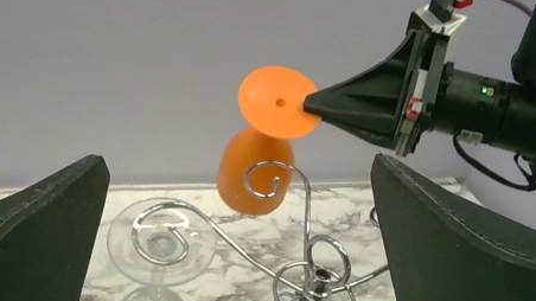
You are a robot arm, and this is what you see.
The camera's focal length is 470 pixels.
Is the separation between the bowl at (248, 166) and the tool tip below 70 cm? Answer yes or no.
Answer:
yes
